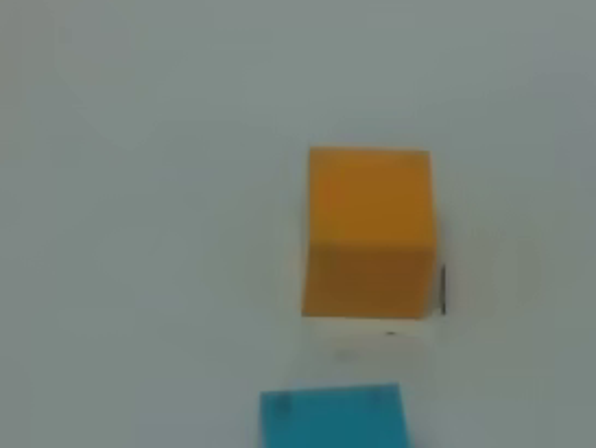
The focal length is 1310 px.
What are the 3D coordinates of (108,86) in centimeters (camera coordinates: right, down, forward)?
(-7.3, -5.3, 50.7)

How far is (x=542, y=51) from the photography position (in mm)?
529

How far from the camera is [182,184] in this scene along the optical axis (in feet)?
1.556

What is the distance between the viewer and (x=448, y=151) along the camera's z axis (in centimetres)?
49.0

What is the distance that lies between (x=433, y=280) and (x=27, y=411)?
13.5cm

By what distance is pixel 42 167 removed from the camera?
47.8 cm

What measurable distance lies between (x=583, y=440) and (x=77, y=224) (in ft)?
0.611

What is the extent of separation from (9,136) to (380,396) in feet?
0.626

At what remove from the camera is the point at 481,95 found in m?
0.512

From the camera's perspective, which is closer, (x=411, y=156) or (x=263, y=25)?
(x=411, y=156)

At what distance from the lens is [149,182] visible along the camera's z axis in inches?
18.69

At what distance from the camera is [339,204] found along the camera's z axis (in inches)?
16.38

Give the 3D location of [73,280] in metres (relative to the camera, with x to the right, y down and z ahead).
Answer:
(-0.076, 0.019, 0.443)

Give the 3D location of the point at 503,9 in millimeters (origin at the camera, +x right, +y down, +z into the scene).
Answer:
(84, -87, 546)

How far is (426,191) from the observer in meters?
0.423

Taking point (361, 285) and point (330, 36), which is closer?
point (361, 285)

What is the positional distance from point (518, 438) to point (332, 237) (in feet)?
0.280

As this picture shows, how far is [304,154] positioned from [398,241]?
0.089m

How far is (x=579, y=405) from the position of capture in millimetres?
418

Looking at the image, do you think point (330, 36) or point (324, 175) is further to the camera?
point (330, 36)

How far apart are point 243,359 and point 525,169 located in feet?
0.441
